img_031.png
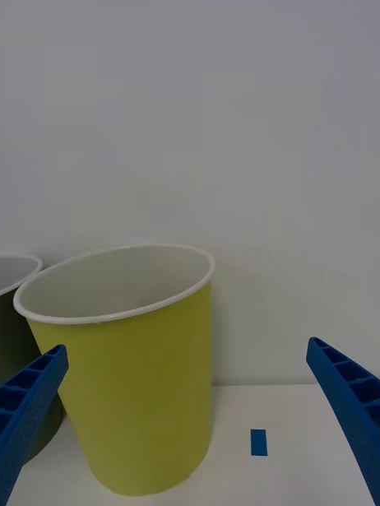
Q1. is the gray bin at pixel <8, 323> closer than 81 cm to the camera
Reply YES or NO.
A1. YES

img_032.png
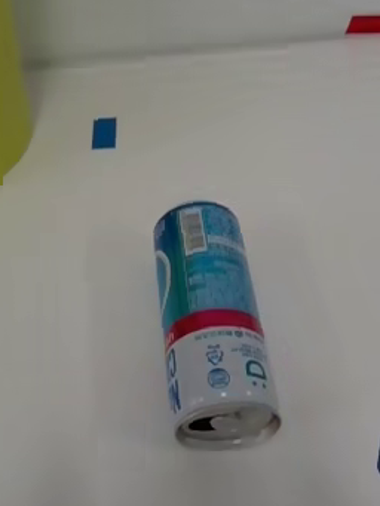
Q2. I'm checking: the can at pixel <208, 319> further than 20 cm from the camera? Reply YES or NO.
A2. YES

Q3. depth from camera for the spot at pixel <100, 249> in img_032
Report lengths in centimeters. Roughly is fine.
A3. That's 38 cm.

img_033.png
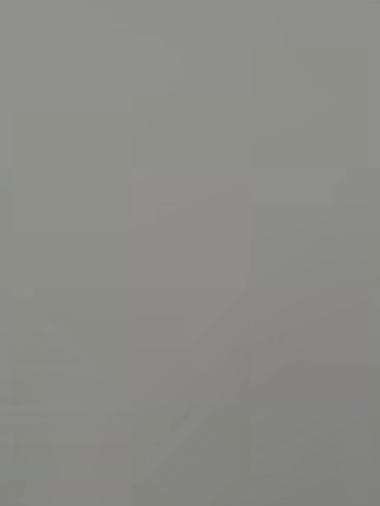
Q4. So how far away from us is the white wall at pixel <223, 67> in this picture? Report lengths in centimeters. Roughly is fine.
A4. I'd say 26 cm.

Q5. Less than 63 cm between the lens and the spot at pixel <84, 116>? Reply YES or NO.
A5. YES

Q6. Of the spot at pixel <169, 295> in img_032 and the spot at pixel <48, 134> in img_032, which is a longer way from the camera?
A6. Looks like the spot at pixel <48, 134> in img_032.

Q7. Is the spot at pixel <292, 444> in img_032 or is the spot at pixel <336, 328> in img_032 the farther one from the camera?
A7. Probably the spot at pixel <336, 328> in img_032.

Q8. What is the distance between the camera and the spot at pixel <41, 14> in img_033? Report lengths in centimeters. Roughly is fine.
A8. It's 30 cm away.

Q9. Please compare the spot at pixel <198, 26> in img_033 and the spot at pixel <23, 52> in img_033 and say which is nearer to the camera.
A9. Going with the spot at pixel <198, 26> in img_033.

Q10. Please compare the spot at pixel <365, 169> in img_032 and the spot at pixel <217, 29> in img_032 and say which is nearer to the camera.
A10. Should be the spot at pixel <365, 169> in img_032.

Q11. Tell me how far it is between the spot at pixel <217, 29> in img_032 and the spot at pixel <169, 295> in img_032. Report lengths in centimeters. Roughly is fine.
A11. roughly 31 cm

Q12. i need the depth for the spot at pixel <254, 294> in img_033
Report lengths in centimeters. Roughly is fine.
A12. Somewhere near 24 cm.

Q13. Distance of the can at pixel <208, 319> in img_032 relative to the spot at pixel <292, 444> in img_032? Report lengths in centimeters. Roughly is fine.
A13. Around 8 cm, point to point.

